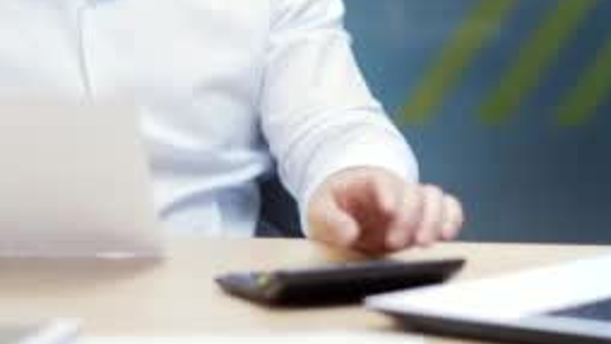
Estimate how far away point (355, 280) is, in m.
1.691
